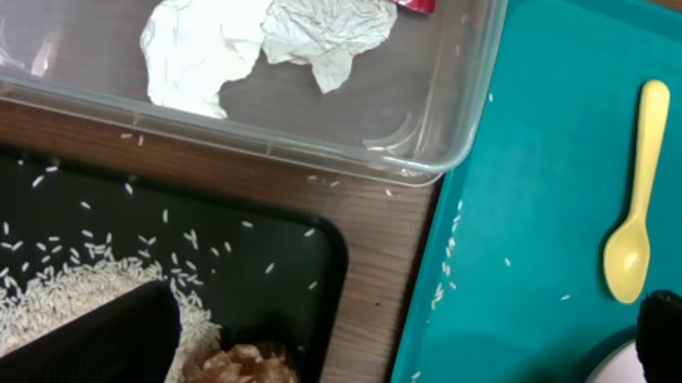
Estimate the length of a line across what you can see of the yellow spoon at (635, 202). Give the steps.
True span ≈ 15.9 cm
Opposite edges: (619, 301), (656, 81)
Span in pixels = √((656 − 619)² + (301 − 81)²) = 223 px
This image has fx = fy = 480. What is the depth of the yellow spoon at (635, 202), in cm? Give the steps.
Distance = focal length × true span / span in pixels = 480 × 15.9 / 223 = 34.2 cm
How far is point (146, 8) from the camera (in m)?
0.313
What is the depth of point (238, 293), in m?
0.301
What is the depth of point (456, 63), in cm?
33.6
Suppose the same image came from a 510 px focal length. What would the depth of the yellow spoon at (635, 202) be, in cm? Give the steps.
Distance = focal length × true span / span in pixels = 510 × 15.9 / 223 = 36.4 cm
